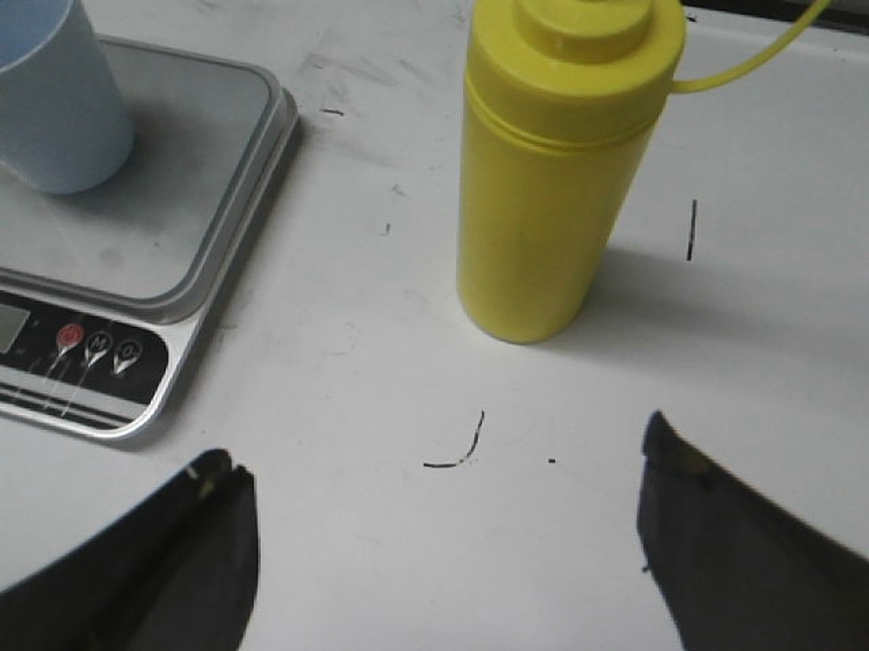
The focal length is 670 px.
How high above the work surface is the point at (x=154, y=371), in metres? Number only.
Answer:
0.021
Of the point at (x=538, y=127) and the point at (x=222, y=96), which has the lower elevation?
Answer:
point at (x=222, y=96)
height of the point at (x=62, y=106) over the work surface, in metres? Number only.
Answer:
0.093
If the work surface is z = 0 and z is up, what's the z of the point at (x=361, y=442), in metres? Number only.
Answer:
0.000
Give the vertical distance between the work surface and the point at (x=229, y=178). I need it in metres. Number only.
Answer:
0.037
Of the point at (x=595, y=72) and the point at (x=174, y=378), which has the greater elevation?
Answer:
point at (x=595, y=72)
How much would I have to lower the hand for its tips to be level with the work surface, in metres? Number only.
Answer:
0.178
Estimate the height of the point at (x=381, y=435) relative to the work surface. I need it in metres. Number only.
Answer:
0.000
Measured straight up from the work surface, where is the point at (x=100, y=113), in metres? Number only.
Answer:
0.076
